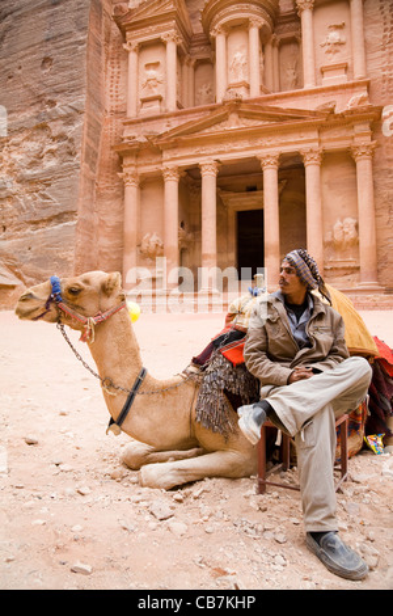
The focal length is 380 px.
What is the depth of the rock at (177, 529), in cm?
207.2
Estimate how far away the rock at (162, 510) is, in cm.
220.5
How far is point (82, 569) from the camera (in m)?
1.691
